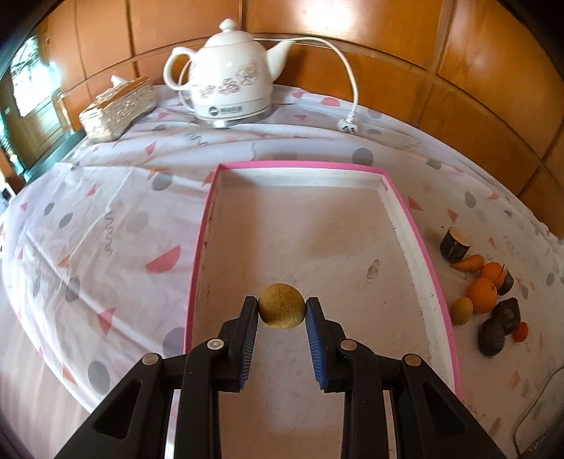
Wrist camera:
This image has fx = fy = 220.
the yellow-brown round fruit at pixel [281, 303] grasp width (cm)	2.4
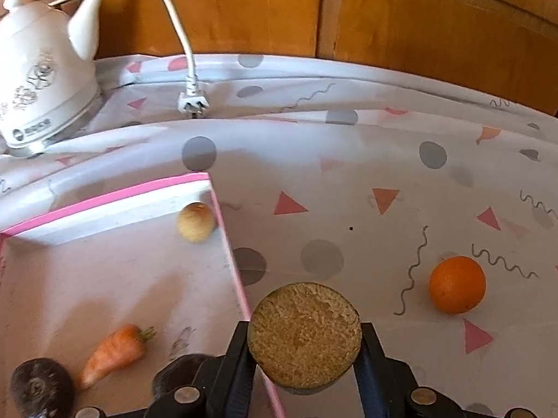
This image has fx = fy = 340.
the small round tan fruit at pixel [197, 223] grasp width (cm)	2.6
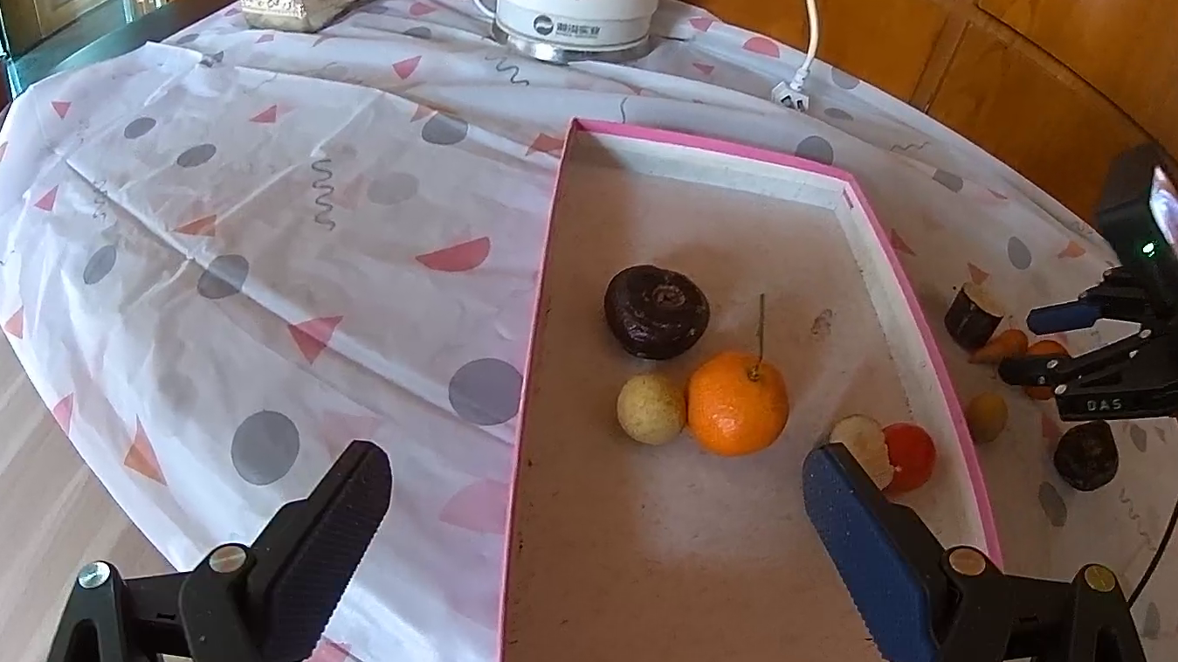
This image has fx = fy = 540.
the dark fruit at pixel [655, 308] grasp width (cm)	4.2
